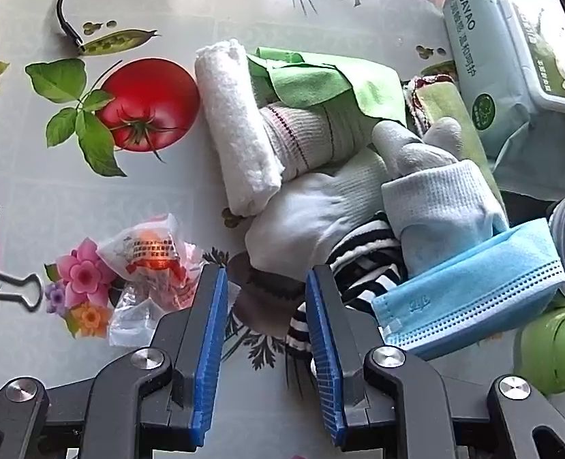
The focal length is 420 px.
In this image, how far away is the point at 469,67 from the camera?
0.26m

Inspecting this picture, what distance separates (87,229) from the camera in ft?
0.75

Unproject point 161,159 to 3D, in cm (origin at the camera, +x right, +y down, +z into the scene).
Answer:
(-7.3, -4.2, 24.3)

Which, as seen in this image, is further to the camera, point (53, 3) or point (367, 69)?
point (53, 3)

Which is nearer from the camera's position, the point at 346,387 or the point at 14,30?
the point at 346,387

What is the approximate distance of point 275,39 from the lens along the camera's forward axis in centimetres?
26.8

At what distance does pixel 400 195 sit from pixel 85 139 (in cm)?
19.0

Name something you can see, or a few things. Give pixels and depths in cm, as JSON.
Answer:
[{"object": "candy wrapper", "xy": [148, 259], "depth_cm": 20.3}, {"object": "blue face mask", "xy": [469, 294], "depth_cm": 15.8}, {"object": "pale blue sock", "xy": [441, 206], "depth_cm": 17.8}, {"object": "white rolled towel", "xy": [235, 130], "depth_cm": 21.2}, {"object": "striped sock", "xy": [368, 259], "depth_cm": 20.4}, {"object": "green cloth", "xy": [326, 82], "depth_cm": 20.9}]

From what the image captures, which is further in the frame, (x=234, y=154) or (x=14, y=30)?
(x=14, y=30)

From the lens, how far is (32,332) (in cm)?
21.4

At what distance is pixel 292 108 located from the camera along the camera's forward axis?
21.4 cm

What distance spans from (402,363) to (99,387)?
0.06 meters

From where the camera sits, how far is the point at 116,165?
0.24 meters

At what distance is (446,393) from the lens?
71 millimetres

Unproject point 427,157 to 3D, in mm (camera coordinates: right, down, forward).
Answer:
(67, -32, 183)

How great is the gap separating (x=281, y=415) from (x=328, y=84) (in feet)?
0.61

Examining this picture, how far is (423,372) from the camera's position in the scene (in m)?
0.08

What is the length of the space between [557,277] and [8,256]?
0.941ft
